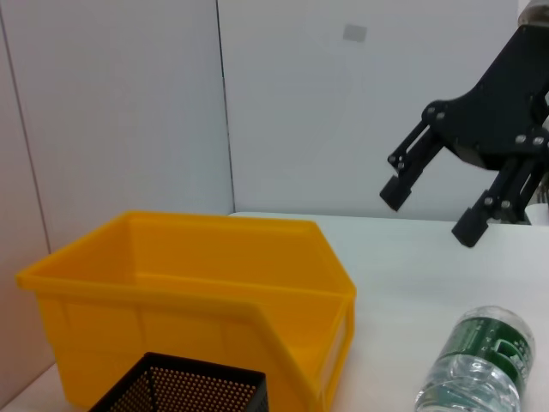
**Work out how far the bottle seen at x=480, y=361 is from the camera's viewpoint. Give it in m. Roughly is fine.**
0.35

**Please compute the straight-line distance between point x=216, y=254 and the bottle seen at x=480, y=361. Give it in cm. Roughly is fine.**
23

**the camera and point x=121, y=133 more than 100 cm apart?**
No

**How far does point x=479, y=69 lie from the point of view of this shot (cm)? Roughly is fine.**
68

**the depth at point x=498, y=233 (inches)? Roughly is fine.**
27

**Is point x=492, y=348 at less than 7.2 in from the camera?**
No

